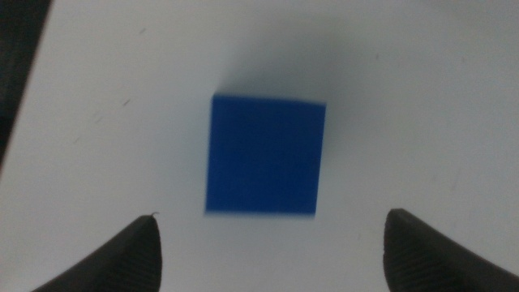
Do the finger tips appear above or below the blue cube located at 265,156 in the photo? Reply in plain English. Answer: In the photo, the finger tips are below the blue cube located at 265,156.
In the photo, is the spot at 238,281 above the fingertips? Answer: No.
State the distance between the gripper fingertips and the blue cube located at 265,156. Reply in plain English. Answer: The Euclidean distance from the gripper fingertips to the blue cube located at 265,156 is 5 centimeters.
